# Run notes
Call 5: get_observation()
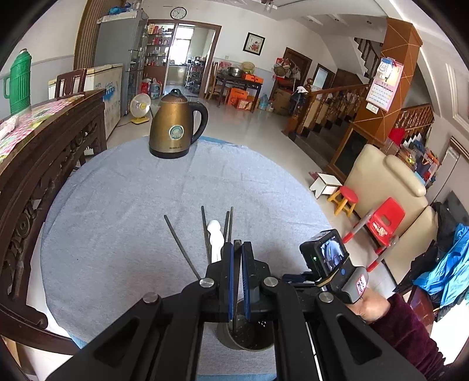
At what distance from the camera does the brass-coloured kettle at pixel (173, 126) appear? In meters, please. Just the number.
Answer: 0.56
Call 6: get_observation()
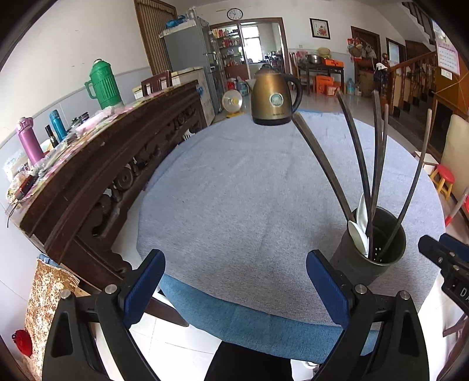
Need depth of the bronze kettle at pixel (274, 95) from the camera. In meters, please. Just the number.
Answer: 0.55
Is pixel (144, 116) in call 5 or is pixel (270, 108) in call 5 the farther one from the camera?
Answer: pixel (270, 108) in call 5
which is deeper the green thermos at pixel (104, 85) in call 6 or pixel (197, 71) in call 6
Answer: pixel (197, 71) in call 6
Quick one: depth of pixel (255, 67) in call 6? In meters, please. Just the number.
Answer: 3.79
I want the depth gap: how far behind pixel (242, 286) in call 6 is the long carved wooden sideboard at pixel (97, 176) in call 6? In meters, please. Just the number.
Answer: 0.08
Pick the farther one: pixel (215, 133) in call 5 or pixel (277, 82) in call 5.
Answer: pixel (277, 82) in call 5
